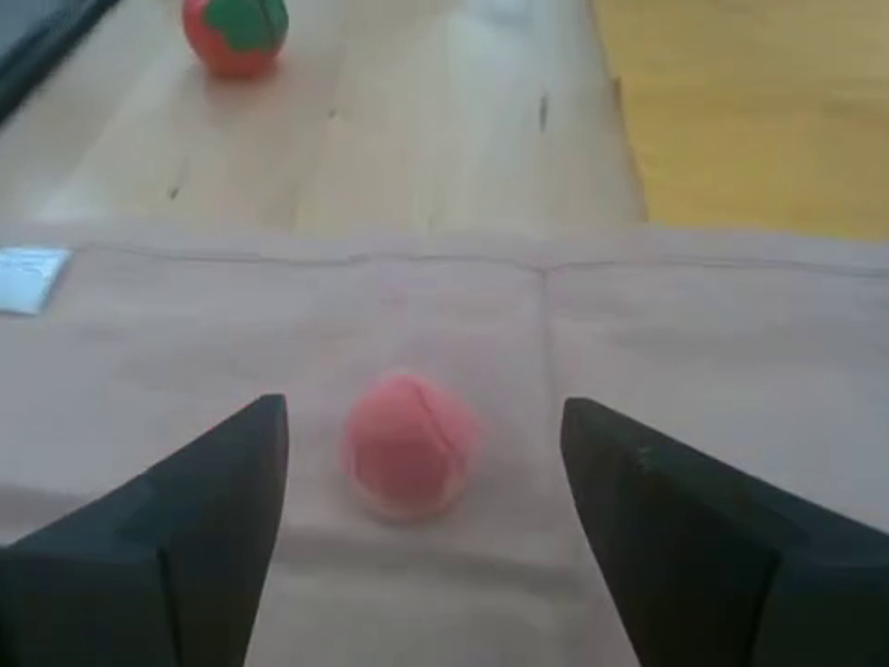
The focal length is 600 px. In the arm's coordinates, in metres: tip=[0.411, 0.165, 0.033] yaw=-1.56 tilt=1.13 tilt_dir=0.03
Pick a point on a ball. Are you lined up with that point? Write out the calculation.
Ball: at (412, 428)
Spot straight below the gripper: (431, 507)
Gap right in the image ~ -0.004 m
Gap up in the image ~ 0.012 m
Image right, in the arm's axes = (cos(yaw), sin(yaw)) = (cos(-1.56), sin(-1.56)) = (0.011, -1.000)
Image up, in the arm's axes = (-sin(yaw), cos(yaw)) = (1.000, 0.011)
Move = gap right * image right + gap up * image up = -0.004 * (0.011, -1.000) + 0.012 * (1.000, 0.011) = (0.012, 0.004) m
Goal = tip + move = (0.411, 0.165) + (0.012, 0.004) = (0.423, 0.169) m
Length of the move = sqrt(0.012**2 + 0.004**2) = 0.013 m
Lined up (within 0.02 m)? 0.013 < 0.02, so yes
